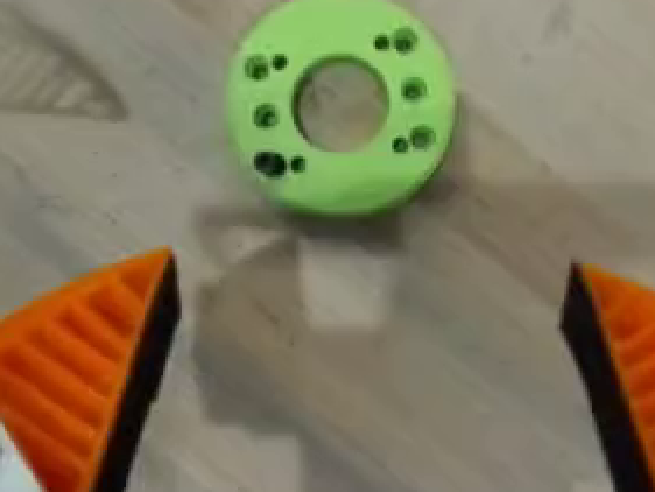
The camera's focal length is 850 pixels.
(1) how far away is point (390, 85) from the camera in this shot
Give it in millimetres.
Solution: 327 mm
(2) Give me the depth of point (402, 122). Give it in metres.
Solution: 0.326 m
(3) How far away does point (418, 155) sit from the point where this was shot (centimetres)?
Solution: 32.6 cm
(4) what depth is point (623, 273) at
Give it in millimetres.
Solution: 344 mm
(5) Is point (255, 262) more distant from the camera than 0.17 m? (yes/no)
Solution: Yes
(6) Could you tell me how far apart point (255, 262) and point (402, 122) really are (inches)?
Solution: 3.2 in
